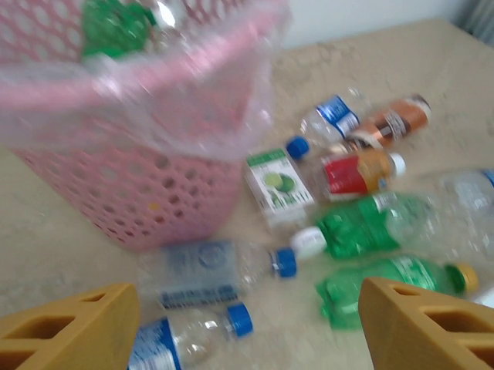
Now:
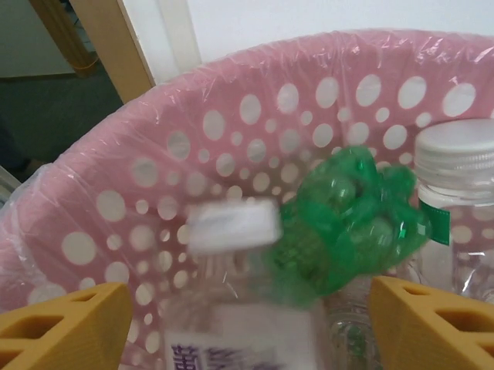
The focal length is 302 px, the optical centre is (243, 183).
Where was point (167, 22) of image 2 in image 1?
out of view
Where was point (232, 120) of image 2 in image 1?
out of view
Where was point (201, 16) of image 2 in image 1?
out of view
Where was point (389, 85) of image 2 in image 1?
out of view
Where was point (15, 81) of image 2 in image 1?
out of view
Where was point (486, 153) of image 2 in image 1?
out of view
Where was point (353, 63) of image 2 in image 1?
out of view
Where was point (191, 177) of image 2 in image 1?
[17, 17]
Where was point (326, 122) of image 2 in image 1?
out of view
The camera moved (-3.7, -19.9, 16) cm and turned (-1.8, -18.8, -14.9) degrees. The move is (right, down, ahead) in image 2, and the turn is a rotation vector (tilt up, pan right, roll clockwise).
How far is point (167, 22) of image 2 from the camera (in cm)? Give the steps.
In image 1: out of view, so can't triangulate
Depth by eye ≈ 30.1 cm
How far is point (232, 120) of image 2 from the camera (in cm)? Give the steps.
In image 1: out of view, so can't triangulate
Depth by eye ≈ 15.5 cm
